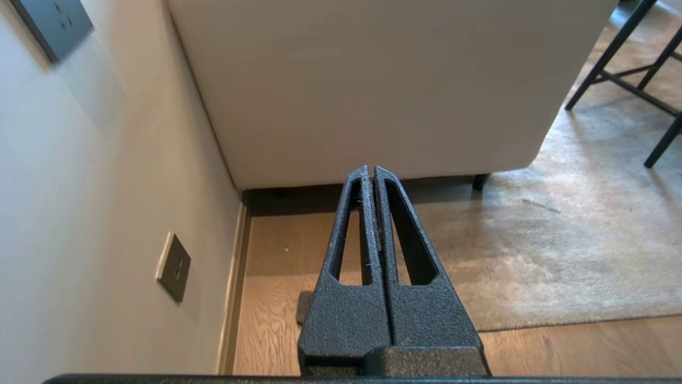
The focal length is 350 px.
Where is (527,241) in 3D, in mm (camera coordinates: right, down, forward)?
(537, 124, 1008)

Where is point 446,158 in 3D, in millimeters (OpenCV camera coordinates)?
(279, -107, 934)

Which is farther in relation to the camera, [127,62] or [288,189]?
[288,189]

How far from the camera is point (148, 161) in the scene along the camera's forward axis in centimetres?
50.6

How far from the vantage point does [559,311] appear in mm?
872

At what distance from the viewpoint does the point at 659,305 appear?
877 millimetres

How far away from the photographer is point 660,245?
3.259ft

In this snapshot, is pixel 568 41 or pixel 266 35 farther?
pixel 568 41

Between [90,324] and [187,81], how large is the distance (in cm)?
47.1

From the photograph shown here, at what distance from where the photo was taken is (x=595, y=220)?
1.054 meters

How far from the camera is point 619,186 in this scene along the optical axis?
1141 mm

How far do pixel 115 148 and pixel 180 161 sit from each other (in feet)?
0.637

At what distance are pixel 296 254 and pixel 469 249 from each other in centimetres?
49.5

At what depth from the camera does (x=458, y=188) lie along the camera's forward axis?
1.145m

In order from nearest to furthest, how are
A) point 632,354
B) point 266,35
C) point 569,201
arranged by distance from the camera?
point 266,35, point 632,354, point 569,201

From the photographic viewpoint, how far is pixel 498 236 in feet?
3.347

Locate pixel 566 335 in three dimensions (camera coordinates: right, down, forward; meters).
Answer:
(0.542, 0.332, 0.840)

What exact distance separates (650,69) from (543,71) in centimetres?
108.3

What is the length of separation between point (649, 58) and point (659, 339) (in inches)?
59.97

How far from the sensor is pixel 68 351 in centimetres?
33.4

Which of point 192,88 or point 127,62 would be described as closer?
point 127,62

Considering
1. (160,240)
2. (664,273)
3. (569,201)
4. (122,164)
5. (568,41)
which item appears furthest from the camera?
(569,201)

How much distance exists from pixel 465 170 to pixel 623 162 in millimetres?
686
